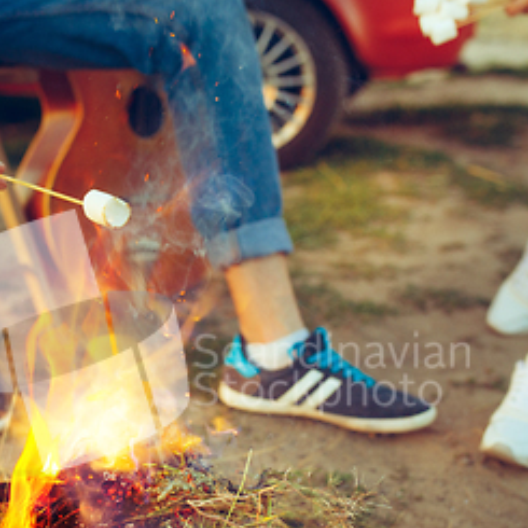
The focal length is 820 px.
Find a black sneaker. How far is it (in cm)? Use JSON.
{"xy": [320, 391], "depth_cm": 116.5}
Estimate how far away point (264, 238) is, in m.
1.11
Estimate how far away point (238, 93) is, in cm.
108.0
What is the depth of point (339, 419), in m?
1.17
